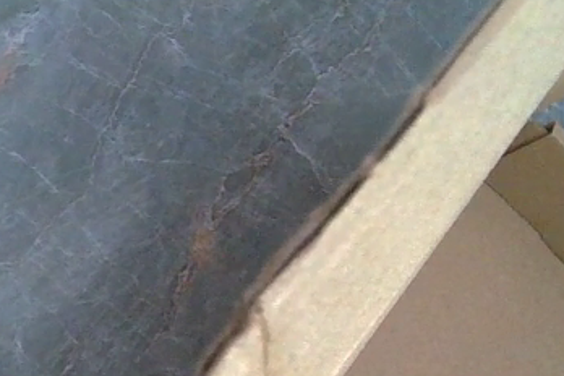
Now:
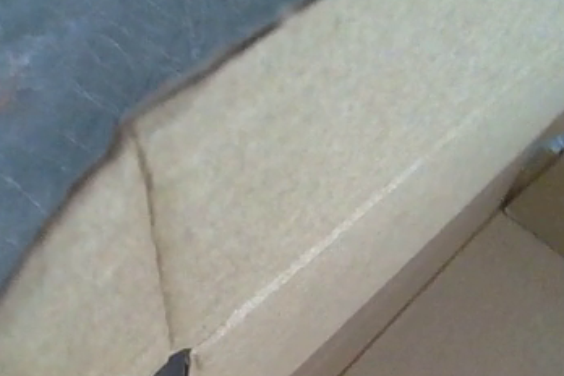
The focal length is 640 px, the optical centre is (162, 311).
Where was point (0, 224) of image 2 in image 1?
[8, 197]
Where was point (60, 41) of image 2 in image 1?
[54, 16]
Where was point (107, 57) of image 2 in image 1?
[100, 28]
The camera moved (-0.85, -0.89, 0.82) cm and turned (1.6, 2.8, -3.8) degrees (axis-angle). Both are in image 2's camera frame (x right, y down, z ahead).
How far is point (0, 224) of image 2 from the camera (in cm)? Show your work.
Match in image 1: (8, 197)
Lens distortion: small
Corrected for the turn = (8, 197) rotated by (-1.6, -2.8, 3.8) degrees = (-17, 203)
Shift in y = 203 - 224 = -21 px
Pixels from centre = 203 - 311 = -108 px
Depth = (focal length * move down - pixels from centre * move ahead) / shift = (640 * (-0.89) - (-108) * 0.82) / (-21) = (-569.6 - (-88.56)) / (-21) = -481.04 / (-21) = 22.9 cm
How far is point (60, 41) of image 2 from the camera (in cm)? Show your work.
Match in image 1: (54, 16)
Lens distortion: small
Corrected for the turn = (54, 16) rotated by (-1.6, -2.8, 3.8) degrees = (42, 27)
Shift in x = 42 - 60 = -18 px
Pixels from centre = 42 - 162 = -120 px
Depth = (focal length * move right - pixels from centre * move ahead) / shift = (640 * (-0.85) - (-120) * 0.82) / (-18) = (-544 - (-98.4)) / (-18) = -445.6 / (-18) = 24.8 cm
